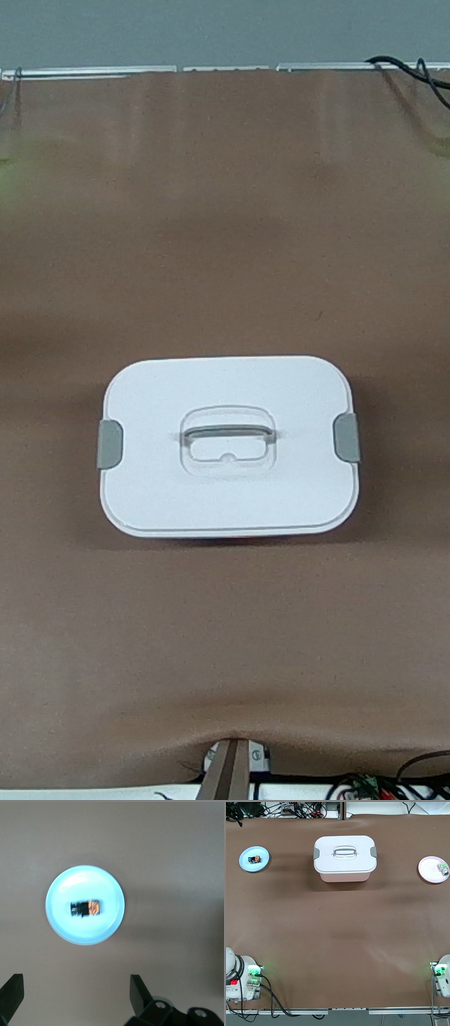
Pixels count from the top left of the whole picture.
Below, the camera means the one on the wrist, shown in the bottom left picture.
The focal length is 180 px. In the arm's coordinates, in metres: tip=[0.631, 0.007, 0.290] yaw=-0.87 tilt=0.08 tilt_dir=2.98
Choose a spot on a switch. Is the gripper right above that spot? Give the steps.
Switch: at (87, 908)
Going straight down, the gripper lands at: (91, 924)
Offset right in the picture ≈ -0.009 m
Offset up in the picture ≈ 0.043 m
Picture right, in the arm's axes = (cos(yaw), sin(yaw)) = (cos(-0.87), sin(-0.87)) = (0.645, -0.764)
Picture up, in the arm's axes = (-sin(yaw), cos(yaw)) = (0.764, 0.645)
Move = offset right × picture right + offset up × picture up = -0.009 × (0.645, -0.764) + 0.043 × (0.764, 0.645) = (0.027, 0.035) m
Target = tip + move = (0.631, 0.007) + (0.027, 0.035) = (0.658, 0.042) m
Length of the move = √(0.027² + 0.035²) = 0.044 m
Lined up (within 0.02 m)? 0.044 ≥ 0.02, so no
